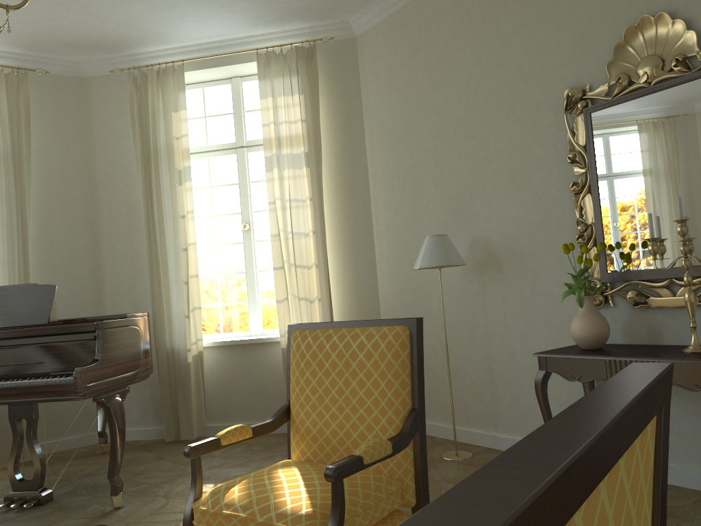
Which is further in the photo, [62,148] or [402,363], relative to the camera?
[62,148]

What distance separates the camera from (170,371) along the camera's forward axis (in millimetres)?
5503

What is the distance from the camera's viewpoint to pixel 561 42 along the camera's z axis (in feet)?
12.4

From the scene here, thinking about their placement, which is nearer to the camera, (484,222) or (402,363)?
(402,363)

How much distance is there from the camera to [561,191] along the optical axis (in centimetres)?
384

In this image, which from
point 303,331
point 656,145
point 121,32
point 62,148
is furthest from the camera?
point 62,148

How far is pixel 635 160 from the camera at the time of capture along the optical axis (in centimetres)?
339

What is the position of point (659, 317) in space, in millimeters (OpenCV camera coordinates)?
(1715, 302, 3369)

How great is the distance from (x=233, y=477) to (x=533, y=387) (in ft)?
7.01

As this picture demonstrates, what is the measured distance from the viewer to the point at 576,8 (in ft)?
12.2

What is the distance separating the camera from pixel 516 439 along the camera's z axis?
13.7ft

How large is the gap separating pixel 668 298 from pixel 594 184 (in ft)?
2.54

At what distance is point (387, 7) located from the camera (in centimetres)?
505

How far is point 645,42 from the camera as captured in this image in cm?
336

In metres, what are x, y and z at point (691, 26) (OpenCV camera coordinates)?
(1.78, -1.24, 3.18)

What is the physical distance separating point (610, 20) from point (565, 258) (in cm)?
142

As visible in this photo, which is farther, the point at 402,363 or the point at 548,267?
the point at 548,267

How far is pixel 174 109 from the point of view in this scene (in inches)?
216

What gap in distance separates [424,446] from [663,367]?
159 cm

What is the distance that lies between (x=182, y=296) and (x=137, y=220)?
37.1 inches

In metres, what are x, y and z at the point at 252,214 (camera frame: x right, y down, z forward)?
(-0.95, -0.47, 5.89)

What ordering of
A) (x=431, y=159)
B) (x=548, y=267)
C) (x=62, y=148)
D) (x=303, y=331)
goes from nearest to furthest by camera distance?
(x=303, y=331) < (x=548, y=267) < (x=431, y=159) < (x=62, y=148)

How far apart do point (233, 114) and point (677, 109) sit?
4.02 m
